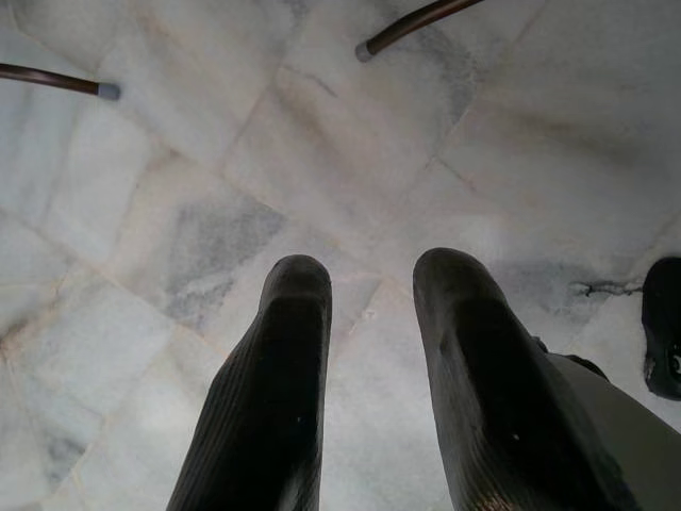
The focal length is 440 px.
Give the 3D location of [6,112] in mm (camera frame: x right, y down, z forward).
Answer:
(-610, -257, 776)

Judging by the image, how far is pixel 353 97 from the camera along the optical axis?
65.2 cm

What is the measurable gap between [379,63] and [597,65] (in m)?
0.302

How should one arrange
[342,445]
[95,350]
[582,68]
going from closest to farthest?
[582,68] < [342,445] < [95,350]

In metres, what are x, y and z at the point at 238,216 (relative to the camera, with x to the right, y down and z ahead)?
(-0.170, -0.061, 0.695)

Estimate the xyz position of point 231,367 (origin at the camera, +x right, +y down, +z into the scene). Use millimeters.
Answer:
(-17, 16, 63)

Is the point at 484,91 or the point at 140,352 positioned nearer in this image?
the point at 484,91

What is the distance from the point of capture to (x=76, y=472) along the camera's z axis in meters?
0.786

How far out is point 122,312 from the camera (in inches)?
29.32

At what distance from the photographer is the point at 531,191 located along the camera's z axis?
0.617 metres

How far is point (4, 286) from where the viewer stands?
0.787 metres

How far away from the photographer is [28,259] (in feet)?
2.544

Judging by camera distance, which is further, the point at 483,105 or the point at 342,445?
the point at 342,445

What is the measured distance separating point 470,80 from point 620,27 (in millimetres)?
206

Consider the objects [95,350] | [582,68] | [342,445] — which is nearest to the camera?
[582,68]

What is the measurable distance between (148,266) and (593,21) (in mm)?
767

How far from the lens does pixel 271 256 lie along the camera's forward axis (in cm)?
68.9

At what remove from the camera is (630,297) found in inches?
23.78

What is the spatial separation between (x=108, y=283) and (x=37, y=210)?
0.626ft

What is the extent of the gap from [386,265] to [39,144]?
65.0 cm

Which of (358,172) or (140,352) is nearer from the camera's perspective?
(358,172)

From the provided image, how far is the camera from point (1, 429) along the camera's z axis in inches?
31.79

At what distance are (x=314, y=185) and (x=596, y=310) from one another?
44.8 cm
